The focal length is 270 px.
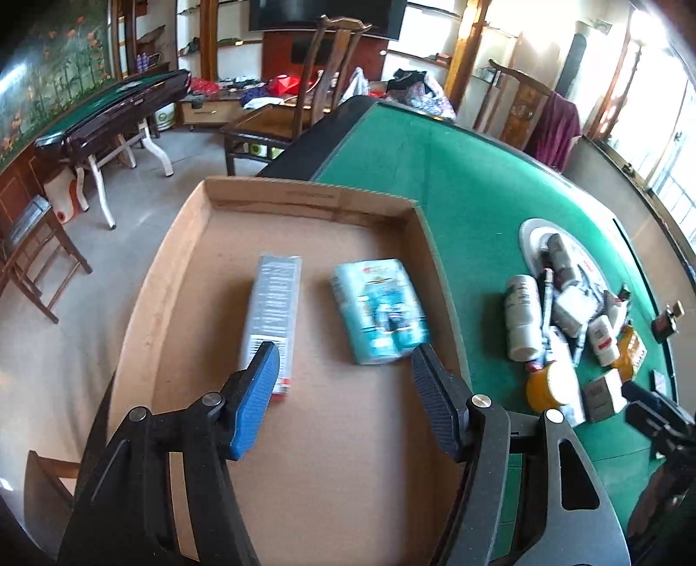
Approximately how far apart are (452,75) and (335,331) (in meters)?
2.215

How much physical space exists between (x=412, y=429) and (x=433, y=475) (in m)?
0.038

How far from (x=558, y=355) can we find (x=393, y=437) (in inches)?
7.24

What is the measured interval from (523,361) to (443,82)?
2228 millimetres

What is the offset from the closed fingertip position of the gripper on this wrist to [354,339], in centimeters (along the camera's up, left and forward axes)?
(-0.1, -0.7, 4.3)

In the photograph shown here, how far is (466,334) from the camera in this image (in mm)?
213

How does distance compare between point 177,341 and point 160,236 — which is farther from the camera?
point 160,236

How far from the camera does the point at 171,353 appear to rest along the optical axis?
6.05 inches

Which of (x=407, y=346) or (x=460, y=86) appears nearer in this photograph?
(x=407, y=346)

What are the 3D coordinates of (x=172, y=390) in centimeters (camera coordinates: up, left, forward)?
(-6.9, 11.3, 14.0)

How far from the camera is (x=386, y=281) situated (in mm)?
197

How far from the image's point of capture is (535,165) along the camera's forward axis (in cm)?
52.0

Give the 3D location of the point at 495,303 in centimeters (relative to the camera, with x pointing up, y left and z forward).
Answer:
(-1.8, -15.0, 23.8)

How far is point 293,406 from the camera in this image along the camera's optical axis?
0.153m

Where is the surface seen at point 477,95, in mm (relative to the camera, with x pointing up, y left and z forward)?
(1468, -1026, 1501)

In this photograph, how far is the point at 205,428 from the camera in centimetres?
6.1

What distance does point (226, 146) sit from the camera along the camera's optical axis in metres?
1.026

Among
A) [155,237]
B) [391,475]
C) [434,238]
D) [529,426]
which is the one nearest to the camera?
[529,426]

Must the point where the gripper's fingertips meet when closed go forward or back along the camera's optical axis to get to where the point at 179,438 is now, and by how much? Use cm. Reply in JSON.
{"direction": "back", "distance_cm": 7.0}

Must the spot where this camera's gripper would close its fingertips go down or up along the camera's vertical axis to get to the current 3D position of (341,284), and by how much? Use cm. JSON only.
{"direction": "up", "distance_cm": 3.5}

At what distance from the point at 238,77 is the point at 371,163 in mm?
2503

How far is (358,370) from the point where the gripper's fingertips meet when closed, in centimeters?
5.1

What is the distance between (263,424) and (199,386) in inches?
1.91

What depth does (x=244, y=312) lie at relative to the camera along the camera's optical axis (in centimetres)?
18.3

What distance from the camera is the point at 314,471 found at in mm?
132

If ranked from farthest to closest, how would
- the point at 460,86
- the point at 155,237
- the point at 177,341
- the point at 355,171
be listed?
the point at 460,86 > the point at 155,237 > the point at 355,171 > the point at 177,341

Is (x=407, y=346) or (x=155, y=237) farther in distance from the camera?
(x=155, y=237)
